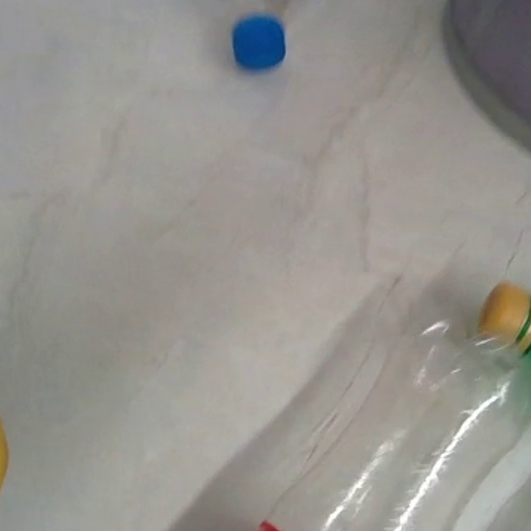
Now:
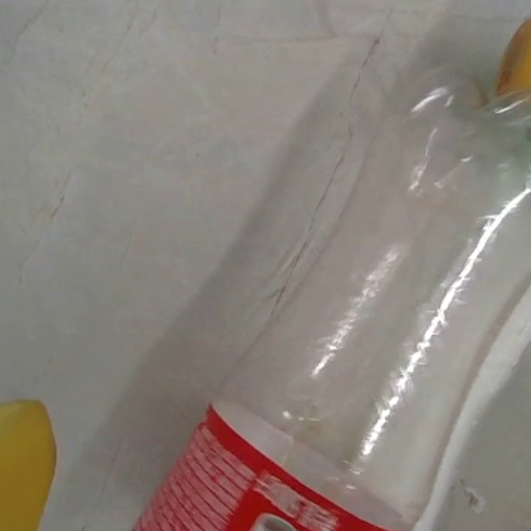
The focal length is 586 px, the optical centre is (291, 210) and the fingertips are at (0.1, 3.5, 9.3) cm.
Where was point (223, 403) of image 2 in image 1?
[279, 518]
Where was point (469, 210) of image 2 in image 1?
[454, 407]
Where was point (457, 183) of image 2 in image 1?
[446, 388]
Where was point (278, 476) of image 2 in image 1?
out of view
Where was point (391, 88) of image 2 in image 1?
[405, 313]
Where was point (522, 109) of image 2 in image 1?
[493, 344]
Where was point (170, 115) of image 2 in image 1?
[250, 308]
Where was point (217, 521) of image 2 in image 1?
out of view
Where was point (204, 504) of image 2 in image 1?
out of view
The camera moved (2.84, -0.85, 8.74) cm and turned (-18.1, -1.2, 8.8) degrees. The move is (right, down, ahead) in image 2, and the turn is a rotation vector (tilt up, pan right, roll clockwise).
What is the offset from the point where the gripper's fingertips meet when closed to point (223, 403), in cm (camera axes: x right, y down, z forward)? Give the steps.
Same point in image 1: (279, 518)
Lens distortion: small
With the camera's turn undone = (279, 518) rotated by (18.1, 1.2, -8.8) degrees = (321, 308)
Parallax in x = 321 - 223 = 98 px
Pixels from centre = 321 - 291 = 30 px
Depth = (focal length · move right - pixels from centre · move ahead) / parallax = (586 · 2.84 - 30 · 8.74) / 98 = (1664.24 - 262.2) / 98 = 1402.04 / 98 = 14.3 cm
Right of the camera = (x - centre x) · depth / focal length = (223 - 291) · 14.3 / 586 = -1.7 cm
Down from the camera = (y - centre y) · depth / focal length = (403 - 210) · 14.3 / 586 = 4.7 cm
From the fingertips = (right, down, depth) - fingertips = (-1.7, 4.7, 14.3) - (0.1, 3.5, 9.3) = (-1.8, 1.2, 5.0) cm
Would the fingertips close on that exact spot? no
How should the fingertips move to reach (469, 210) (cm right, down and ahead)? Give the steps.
Same point in image 1: (454, 407)
Lens distortion: small
With the camera's turn undone = (454, 407) rotated by (18.1, 1.2, -8.8) degrees = (473, 190)
Parallax in y = 190 - 210 = -20 px
Pixels from centre = 190 - 210 = -20 px
Depth = (focal length · move down - pixels from centre · move ahead) / parallax = (586 · (-0.85) - (-20) · 8.74) / (-20) = (-498.1 - (-174.8)) / (-20) = -323.3 / (-20) = 16.2 cm
Right of the camera = (x - centre x) · depth / focal length = (469 - 291) · 16.2 / 586 = 4.9 cm
Down from the camera = (y - centre y) · depth / focal length = (210 - 210) · 16.2 / 586 = 0.0 cm
From the fingertips = (right, down, depth) - fingertips = (4.9, 0.0, 16.2) - (0.1, 3.5, 9.3) = (4.8, -3.5, 6.9) cm
Would the fingertips close on that exact spot? no
